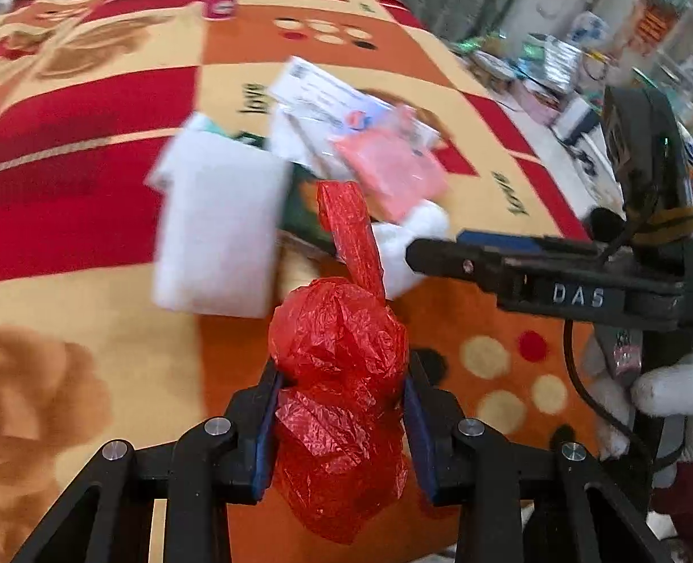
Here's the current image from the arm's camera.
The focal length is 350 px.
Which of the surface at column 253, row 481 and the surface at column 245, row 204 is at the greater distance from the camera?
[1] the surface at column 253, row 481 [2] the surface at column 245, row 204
2

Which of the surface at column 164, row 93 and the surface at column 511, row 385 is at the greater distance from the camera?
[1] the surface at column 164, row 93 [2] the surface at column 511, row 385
1

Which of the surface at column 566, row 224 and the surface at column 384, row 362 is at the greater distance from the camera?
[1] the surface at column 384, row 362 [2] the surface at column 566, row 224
2

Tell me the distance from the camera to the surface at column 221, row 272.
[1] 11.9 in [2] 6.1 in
2

